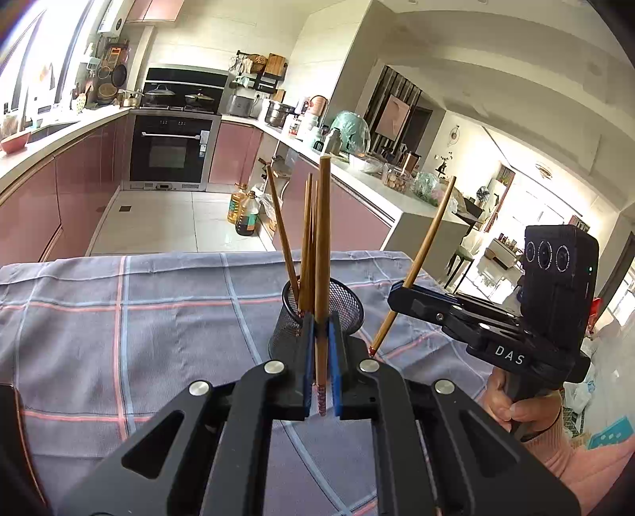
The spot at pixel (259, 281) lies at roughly 0.376m from the camera.
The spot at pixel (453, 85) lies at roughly 2.572m from the camera.
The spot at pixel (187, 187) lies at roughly 2.096m from the camera.
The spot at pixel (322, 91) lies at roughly 1.662m from the camera.
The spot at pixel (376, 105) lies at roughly 3.105m from the camera.
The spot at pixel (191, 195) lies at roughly 2.087m from the camera.
